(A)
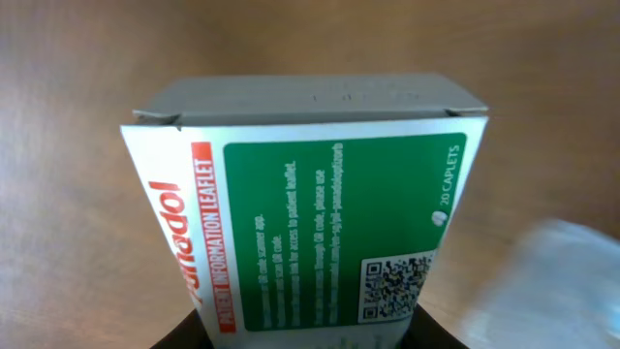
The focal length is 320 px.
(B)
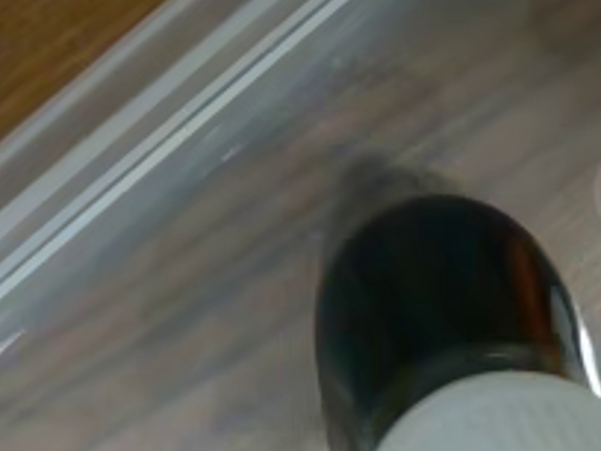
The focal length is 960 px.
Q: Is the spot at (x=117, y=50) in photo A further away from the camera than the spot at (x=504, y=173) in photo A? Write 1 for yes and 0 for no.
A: 0
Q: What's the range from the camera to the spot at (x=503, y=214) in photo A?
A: ~19.5 cm
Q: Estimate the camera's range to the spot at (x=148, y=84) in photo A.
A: ~13.8 cm
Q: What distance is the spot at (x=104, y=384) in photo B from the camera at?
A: ~18.9 cm
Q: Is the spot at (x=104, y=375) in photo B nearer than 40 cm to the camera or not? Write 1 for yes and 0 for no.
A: 1
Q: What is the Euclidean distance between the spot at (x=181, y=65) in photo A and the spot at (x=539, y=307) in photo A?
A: ~28.5 cm
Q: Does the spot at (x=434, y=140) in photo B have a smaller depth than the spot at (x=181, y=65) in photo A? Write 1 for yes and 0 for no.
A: 0
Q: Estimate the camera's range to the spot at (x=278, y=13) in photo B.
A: ~18.0 cm
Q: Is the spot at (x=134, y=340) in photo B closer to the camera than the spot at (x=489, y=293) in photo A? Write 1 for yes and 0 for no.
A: 1
